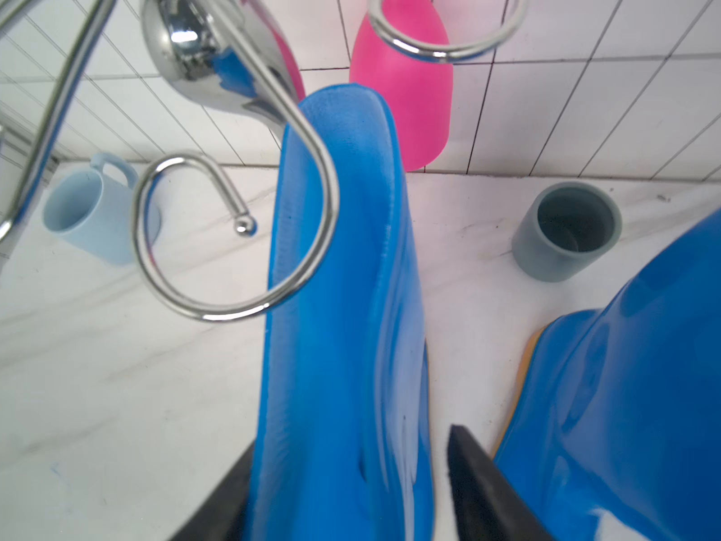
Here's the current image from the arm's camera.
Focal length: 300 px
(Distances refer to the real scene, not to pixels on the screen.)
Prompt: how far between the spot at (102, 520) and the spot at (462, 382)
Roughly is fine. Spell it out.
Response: Sixteen inches.

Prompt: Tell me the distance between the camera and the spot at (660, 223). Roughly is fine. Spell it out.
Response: Thirteen inches.

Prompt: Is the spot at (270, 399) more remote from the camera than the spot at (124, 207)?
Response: No.

